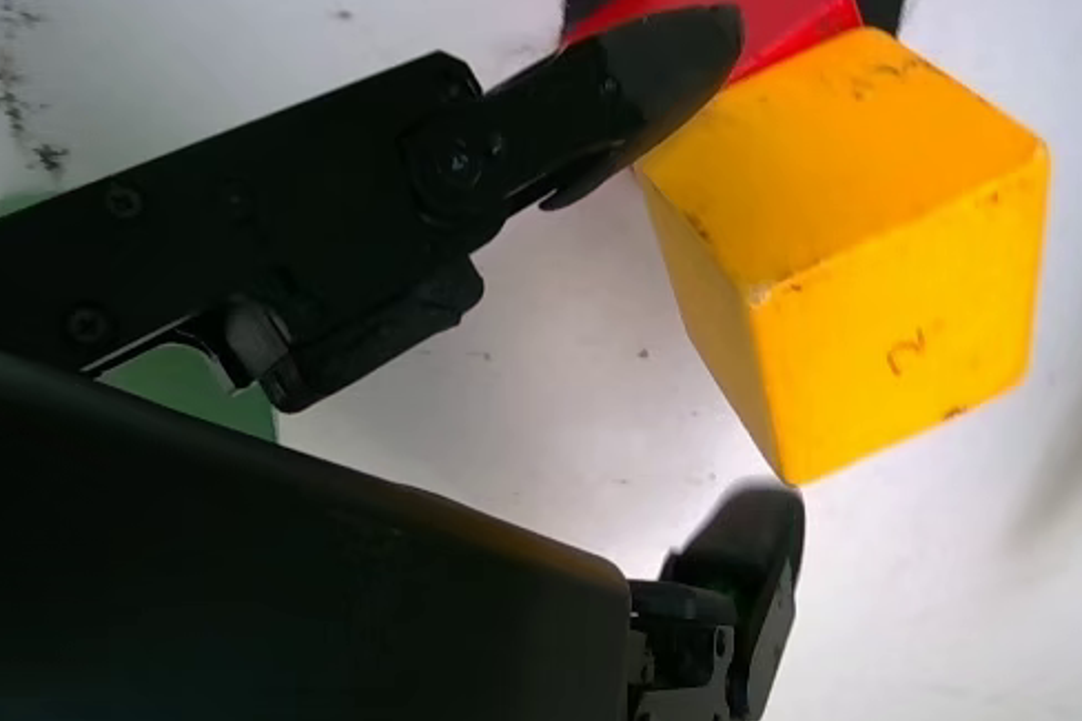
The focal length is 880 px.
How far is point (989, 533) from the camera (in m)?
0.405
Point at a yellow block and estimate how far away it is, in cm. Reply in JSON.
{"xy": [850, 205], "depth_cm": 12.4}
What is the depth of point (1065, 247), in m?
0.284
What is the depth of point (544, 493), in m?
0.289
